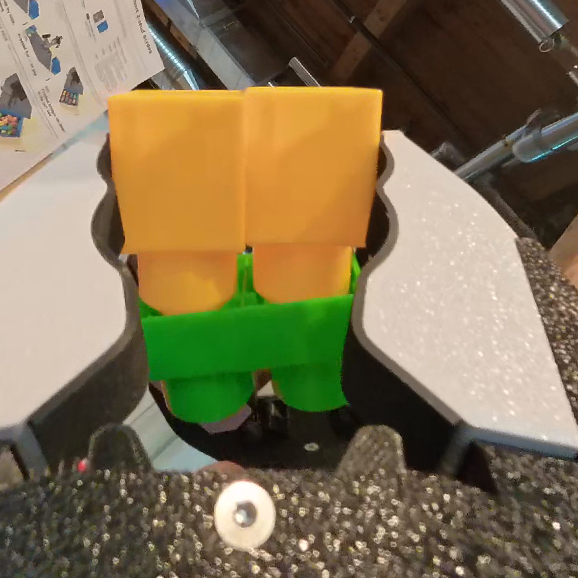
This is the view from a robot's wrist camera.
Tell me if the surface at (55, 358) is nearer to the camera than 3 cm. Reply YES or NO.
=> NO.
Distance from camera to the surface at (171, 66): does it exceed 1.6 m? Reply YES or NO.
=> YES.
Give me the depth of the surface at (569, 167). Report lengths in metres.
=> 2.367 m.
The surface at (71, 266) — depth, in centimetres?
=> 8.2 cm.
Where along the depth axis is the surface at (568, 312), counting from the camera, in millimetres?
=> 82 mm.
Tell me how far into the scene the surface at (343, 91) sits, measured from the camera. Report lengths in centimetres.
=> 10.8 cm.
